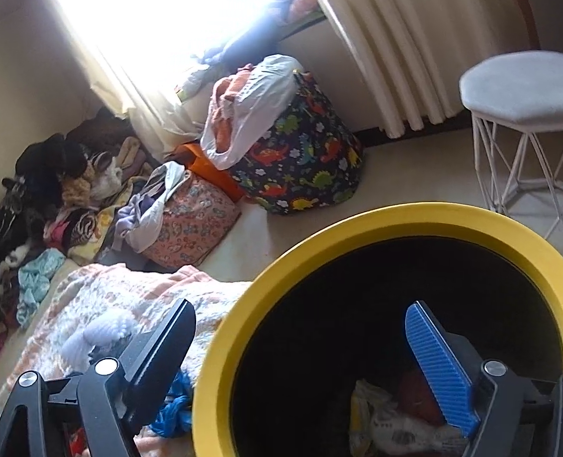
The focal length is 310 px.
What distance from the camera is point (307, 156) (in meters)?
1.073

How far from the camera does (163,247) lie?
54.61 inches

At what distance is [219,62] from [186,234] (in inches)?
34.21

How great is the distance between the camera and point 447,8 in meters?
0.710

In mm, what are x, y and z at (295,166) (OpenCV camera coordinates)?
(48, -223, 1092)

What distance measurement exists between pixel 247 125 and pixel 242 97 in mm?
102

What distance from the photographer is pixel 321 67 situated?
1156mm

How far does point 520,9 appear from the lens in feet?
1.874

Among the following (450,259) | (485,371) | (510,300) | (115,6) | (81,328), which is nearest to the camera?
(485,371)

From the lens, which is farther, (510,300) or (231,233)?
(231,233)

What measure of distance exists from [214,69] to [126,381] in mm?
1637

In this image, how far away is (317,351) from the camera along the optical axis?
27.1 cm

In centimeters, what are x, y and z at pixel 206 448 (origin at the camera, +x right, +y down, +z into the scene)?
(-5.2, 14.6, 16.1)

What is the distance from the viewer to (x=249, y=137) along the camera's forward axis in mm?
1023

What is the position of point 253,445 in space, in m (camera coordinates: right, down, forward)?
(-0.024, 0.161, 0.186)

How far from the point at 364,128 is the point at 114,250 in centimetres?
144.5

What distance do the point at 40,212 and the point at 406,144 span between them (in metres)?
1.956

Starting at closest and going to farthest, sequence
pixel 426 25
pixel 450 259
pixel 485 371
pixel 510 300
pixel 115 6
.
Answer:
pixel 485 371, pixel 510 300, pixel 450 259, pixel 426 25, pixel 115 6

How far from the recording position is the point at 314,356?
0.270m

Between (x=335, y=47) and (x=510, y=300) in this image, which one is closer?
(x=510, y=300)

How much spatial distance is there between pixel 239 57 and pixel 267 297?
1.298 meters

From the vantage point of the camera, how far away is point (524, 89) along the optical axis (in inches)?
14.95

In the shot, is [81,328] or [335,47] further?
[335,47]
